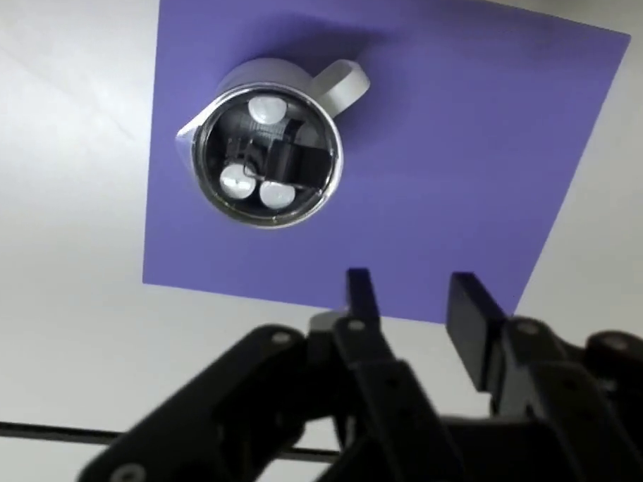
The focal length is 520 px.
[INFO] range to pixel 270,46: 355 millimetres.
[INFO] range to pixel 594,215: 432 millimetres.
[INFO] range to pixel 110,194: 396 millimetres.
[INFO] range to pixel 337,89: 292 millimetres.
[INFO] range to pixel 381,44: 360 millimetres.
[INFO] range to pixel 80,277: 426 millimetres.
